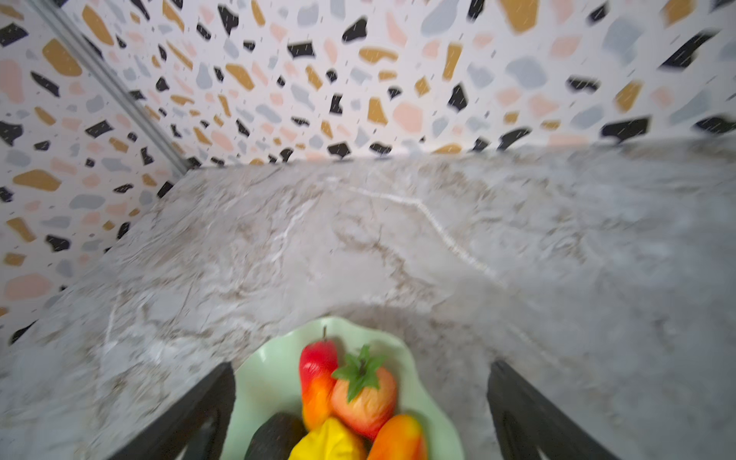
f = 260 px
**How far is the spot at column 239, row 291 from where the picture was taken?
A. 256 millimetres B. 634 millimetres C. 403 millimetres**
C.

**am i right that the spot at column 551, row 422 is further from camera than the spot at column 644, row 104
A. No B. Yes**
A.

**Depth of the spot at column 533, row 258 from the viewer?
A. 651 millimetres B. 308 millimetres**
B.

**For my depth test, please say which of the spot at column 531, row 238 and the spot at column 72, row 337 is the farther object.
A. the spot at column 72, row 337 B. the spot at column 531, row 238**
A.

